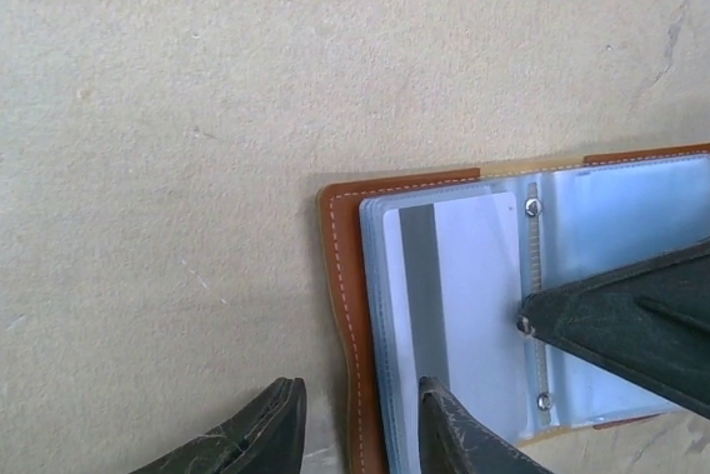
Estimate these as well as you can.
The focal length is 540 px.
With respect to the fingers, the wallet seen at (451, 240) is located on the right.
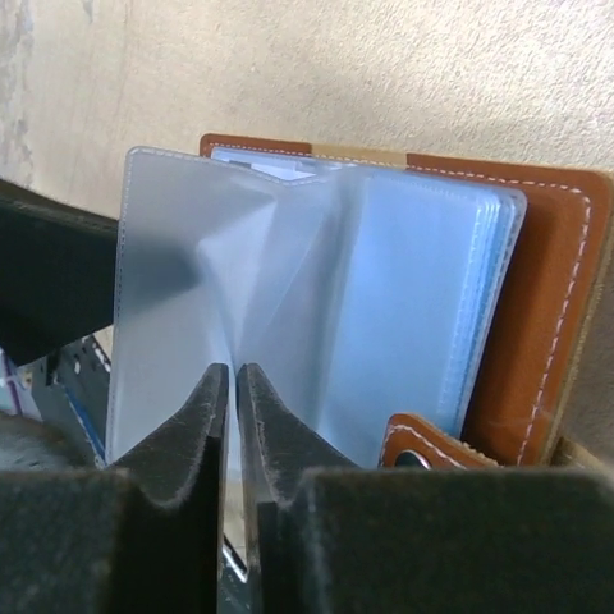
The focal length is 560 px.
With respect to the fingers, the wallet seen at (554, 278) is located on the right.
